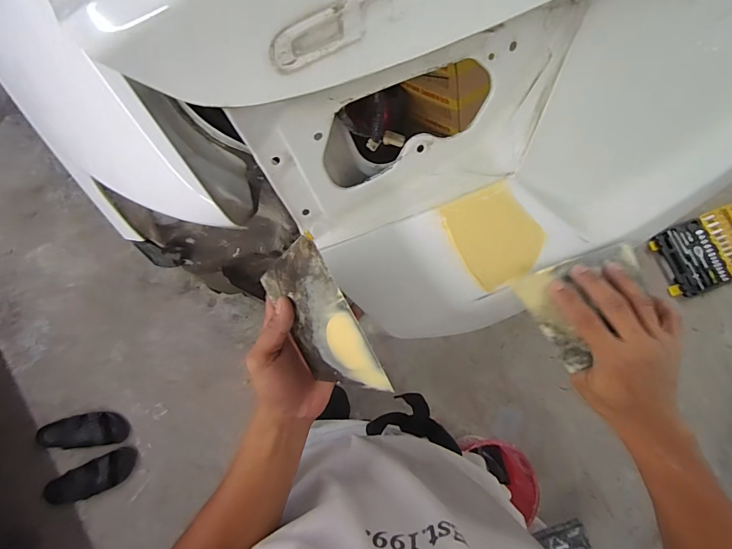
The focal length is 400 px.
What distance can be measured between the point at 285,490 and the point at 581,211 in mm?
417

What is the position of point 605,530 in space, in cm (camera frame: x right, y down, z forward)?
(83.2, 89.1, 139.4)

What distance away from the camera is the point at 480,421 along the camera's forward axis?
1.48 m

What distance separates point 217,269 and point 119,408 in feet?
3.80

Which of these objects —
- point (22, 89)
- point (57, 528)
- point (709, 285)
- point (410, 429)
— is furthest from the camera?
point (709, 285)

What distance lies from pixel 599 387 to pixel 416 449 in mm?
216

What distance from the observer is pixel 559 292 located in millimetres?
378

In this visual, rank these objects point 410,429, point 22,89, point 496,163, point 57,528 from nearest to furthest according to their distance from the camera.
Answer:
point 496,163, point 410,429, point 22,89, point 57,528

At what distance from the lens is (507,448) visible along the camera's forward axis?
4.227 ft

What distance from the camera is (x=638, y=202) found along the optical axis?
1.431ft

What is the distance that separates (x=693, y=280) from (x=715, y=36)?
4.910ft

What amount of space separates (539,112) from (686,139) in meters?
0.21

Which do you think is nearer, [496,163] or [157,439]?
[496,163]

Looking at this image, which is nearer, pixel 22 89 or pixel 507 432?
pixel 22 89

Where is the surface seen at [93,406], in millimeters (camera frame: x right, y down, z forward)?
(-1026, 496, 1510)

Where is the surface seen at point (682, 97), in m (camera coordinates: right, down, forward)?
(0.334, -0.186, 0.423)

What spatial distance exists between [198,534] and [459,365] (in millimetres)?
1221

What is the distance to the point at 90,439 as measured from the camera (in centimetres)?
143.2

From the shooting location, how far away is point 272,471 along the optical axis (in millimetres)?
381

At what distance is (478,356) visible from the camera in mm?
1508

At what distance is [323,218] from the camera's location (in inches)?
15.52

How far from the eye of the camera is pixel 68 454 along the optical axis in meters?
1.44

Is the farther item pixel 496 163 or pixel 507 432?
pixel 507 432
